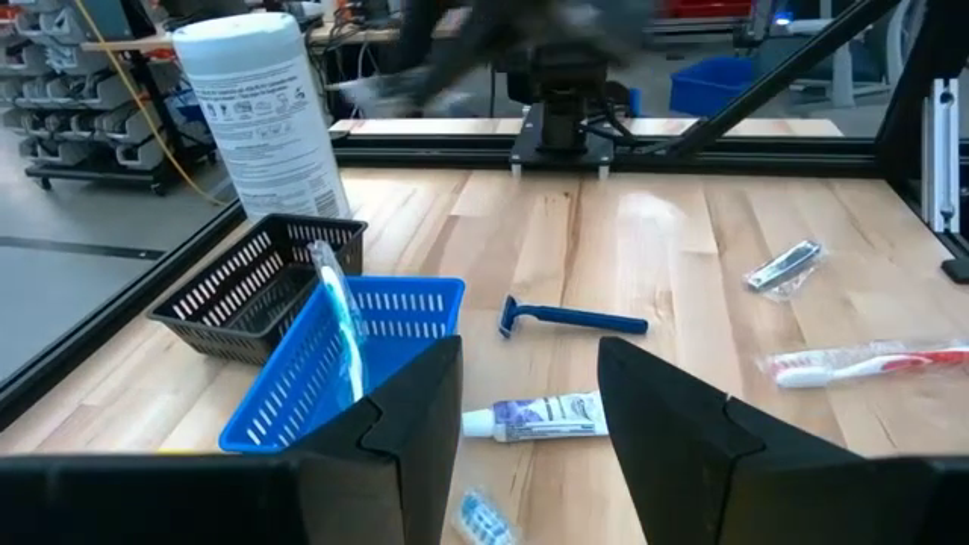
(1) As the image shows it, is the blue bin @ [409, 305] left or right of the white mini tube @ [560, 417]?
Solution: Left
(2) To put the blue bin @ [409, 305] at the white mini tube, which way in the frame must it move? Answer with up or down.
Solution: Down
